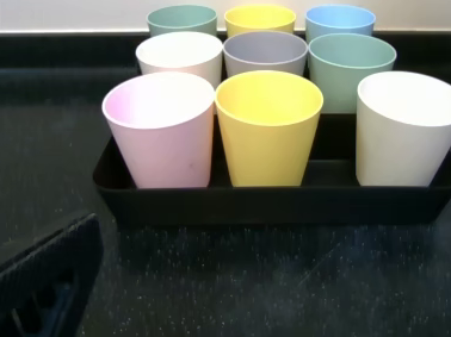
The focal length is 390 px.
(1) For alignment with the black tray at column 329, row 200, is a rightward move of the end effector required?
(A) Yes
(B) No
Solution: A
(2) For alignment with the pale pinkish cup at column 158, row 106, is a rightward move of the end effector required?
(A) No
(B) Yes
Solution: A
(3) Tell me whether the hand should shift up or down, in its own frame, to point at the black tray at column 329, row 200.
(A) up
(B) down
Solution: B
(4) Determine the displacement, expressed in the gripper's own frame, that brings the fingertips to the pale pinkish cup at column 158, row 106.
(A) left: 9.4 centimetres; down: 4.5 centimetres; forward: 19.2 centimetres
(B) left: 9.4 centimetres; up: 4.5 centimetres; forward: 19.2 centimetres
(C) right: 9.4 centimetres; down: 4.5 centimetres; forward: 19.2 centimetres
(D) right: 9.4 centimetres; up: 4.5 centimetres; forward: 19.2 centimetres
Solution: A
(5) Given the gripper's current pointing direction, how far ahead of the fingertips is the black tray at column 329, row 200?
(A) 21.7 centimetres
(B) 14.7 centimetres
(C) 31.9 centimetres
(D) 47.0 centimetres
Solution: B
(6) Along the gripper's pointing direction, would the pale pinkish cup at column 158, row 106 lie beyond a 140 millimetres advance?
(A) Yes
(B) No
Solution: A
